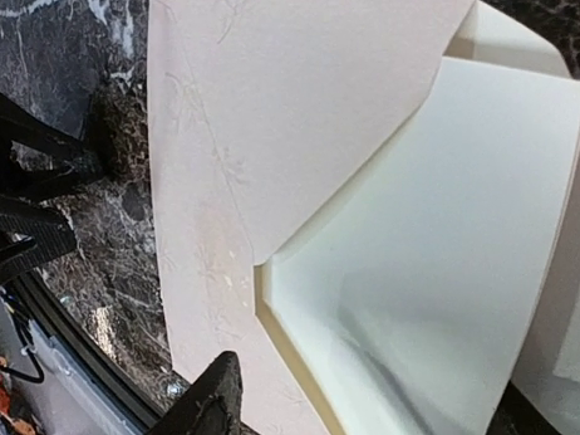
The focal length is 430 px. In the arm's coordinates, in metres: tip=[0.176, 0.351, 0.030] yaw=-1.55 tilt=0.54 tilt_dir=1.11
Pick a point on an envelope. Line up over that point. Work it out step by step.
Envelope: pixel (391, 221)
Going straight down, the gripper lands at: (366, 355)
Offset right in the image ≈ 0.004 m
Offset up in the image ≈ 0.036 m
Image right, in the arm's axes = (cos(yaw), sin(yaw)) = (cos(-1.55), sin(-1.55)) = (0.021, -1.000)
Image up, in the arm's axes = (-sin(yaw), cos(yaw)) = (1.000, 0.021)
Move = offset right * image right + offset up * image up = 0.004 * (0.021, -1.000) + 0.036 * (1.000, 0.021) = (0.036, -0.003) m
New position = tip + move = (0.176, 0.351) + (0.036, -0.003) = (0.212, 0.348) m
Length of the move = sqrt(0.036^2 + (-0.003)^2) = 0.036 m
Lined up before the move (within 0.02 m)? 0.036 >= 0.02, so no
